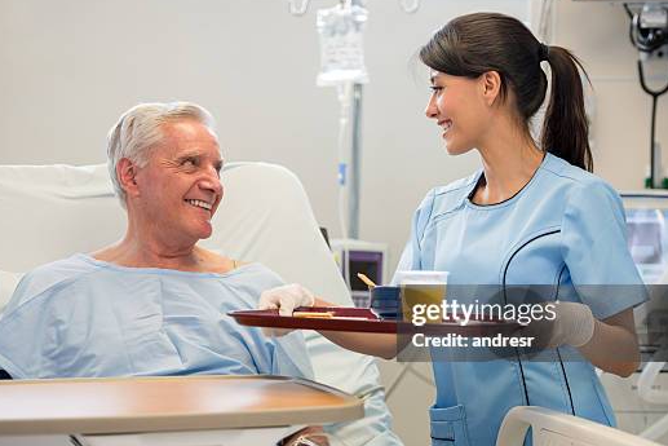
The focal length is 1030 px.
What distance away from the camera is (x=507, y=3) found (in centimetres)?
361

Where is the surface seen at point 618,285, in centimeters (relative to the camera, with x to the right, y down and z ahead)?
(50, 11, 183)

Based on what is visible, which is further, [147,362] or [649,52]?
[649,52]

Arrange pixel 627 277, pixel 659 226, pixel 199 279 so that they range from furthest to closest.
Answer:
pixel 659 226 > pixel 199 279 > pixel 627 277

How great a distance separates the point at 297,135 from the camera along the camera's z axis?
3.50 m

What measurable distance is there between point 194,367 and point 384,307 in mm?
518

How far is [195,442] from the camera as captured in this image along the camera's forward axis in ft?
4.36

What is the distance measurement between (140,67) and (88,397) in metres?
2.13

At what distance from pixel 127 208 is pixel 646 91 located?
1764mm

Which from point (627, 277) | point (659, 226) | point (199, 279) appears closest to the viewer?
point (627, 277)

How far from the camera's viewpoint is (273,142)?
3.49m

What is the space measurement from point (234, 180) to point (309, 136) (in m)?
0.90

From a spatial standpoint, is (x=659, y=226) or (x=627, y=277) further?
(x=659, y=226)

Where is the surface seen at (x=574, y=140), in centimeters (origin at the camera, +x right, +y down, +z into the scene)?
(48, -16, 207)

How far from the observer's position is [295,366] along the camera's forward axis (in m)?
2.07

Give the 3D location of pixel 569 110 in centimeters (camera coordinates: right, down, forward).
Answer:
(46, -22, 205)

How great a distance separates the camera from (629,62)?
10.7 feet

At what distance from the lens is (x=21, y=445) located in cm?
133

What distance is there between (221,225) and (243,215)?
0.06 meters

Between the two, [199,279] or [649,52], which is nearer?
[199,279]

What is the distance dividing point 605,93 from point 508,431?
5.83 feet

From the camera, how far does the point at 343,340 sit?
1.91 m

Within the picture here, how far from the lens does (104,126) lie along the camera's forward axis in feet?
11.2
